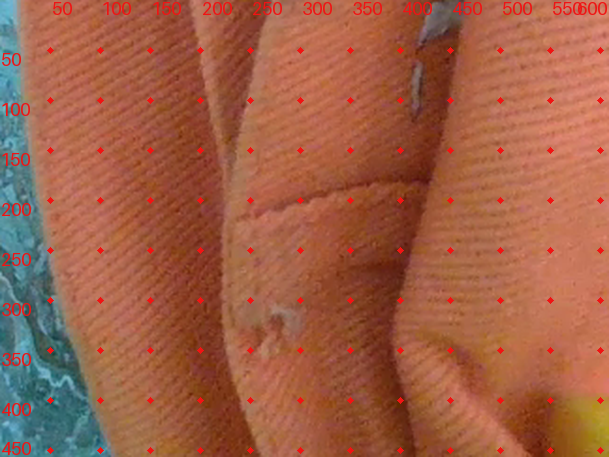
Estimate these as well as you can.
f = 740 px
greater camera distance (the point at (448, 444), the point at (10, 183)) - the point at (10, 183)
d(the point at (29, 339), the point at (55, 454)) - 0.032 metres
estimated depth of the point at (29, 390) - 0.204 metres
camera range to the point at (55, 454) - 0.205 metres
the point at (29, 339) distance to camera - 0.206 metres
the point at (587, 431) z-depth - 0.086 metres
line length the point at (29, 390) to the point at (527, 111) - 0.174 metres
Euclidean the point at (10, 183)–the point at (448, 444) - 0.166 metres
